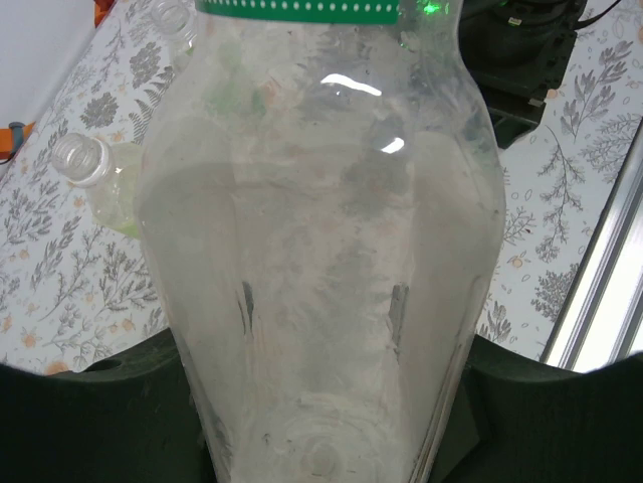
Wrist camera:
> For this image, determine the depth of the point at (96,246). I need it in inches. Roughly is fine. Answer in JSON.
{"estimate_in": 19}
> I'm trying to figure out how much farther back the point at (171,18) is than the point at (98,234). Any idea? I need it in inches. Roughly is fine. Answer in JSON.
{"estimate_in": 3}
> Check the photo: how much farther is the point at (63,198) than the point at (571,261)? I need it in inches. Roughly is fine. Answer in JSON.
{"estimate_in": 7}
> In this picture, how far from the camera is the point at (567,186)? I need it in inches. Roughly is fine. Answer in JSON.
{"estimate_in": 14}
